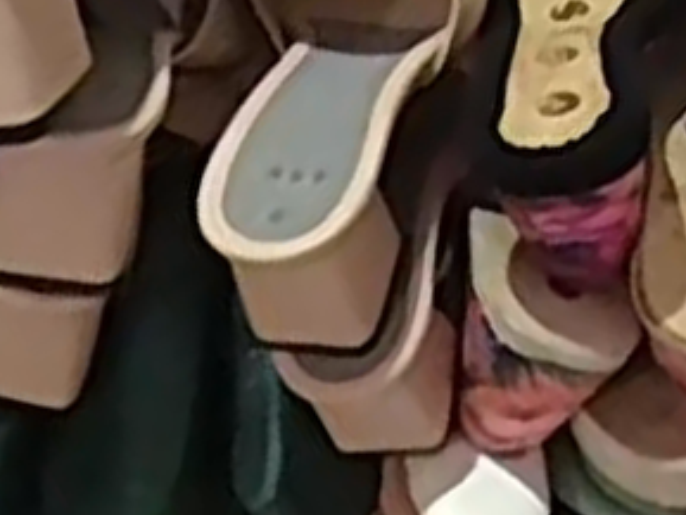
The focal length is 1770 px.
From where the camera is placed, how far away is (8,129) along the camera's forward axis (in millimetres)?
505

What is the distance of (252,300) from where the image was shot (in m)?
0.597

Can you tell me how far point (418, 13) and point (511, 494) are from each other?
177mm

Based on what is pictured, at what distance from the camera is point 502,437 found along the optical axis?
64.4 centimetres

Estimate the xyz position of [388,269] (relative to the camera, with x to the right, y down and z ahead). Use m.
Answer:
(0.015, 0.004, 0.606)

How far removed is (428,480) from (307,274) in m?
0.110

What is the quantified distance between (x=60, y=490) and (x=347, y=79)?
18.2 cm

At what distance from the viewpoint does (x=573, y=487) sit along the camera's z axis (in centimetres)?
66.4

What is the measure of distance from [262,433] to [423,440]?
58 mm

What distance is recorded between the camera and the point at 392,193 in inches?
24.30

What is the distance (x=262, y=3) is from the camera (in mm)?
648

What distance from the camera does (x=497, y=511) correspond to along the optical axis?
2.081 ft

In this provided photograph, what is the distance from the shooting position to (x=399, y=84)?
0.607 meters

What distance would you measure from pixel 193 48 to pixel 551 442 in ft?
0.648

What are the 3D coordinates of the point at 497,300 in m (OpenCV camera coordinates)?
(0.052, 0.014, 0.594)

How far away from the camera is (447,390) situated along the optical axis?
64.7 centimetres

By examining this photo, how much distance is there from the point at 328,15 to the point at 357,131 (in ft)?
0.255

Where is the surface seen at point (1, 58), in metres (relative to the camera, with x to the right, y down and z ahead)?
(-0.093, -0.055, 0.494)
